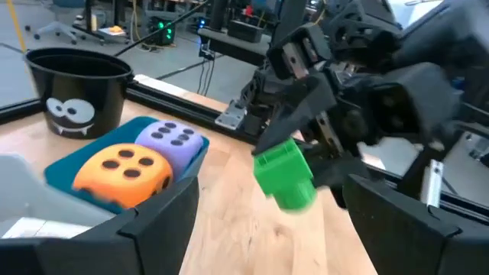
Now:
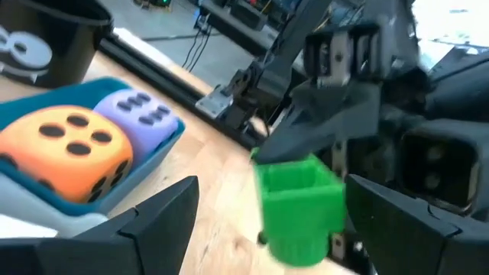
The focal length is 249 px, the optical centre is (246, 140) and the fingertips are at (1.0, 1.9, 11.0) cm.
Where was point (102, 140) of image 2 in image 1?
[147, 164]
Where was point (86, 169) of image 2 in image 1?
[141, 188]
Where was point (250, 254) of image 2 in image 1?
[291, 239]
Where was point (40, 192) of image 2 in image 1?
[113, 210]
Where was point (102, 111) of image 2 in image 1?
[141, 143]
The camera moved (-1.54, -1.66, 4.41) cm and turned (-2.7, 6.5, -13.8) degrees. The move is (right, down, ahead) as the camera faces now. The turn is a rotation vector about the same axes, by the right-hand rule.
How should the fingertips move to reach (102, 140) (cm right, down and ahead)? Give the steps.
Same point in image 1: (147, 164)
Lens distortion: small
Without the rotation = (147, 164) rotated by (2.7, -6.5, 13.8) degrees = (111, 124)
Shift in y = 124 - 140 = -16 px
Pixels from centre = 124 - 140 = -16 px
Depth = (focal length * move down - pixels from centre * move ahead) / shift = (249 * (-1.66) - (-16) * 4.41) / (-16) = (-413.34 - (-70.56)) / (-16) = -342.78 / (-16) = 21.4 cm
Right of the camera ~ -12.6 cm
Down from the camera ~ 0.0 cm
Offset = (right, down, depth) - fingertips = (-12.6, 0.0, 21.4) - (1.0, 1.9, 11.0) = (-13.6, -1.9, 10.4) cm
Between the fingers? no
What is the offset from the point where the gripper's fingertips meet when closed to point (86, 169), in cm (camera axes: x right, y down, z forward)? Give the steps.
Same point in image 1: (141, 188)
Lens distortion: small
Without the rotation = (141, 188) rotated by (2.7, -6.5, 13.8) degrees = (99, 147)
Shift in y = 147 - 169 = -22 px
Pixels from centre = 147 - 140 = 7 px
Depth = (focal length * move down - pixels from centre * move ahead) / shift = (249 * (-1.66) - 7 * 4.41) / (-22) = (-413.34 - 30.87) / (-22) = -444.21 / (-22) = 20.2 cm
Right of the camera = (x - centre x) * depth / focal length = (86 - 246) * 20.2 / 249 = -13.0 cm
Down from the camera = (y - centre y) * depth / focal length = (169 - 140) * 20.2 / 249 = 2.4 cm
Offset = (right, down, depth) - fingertips = (-13.0, 2.4, 20.2) - (1.0, 1.9, 11.0) = (-14.0, 0.5, 9.2) cm
Between the fingers? no
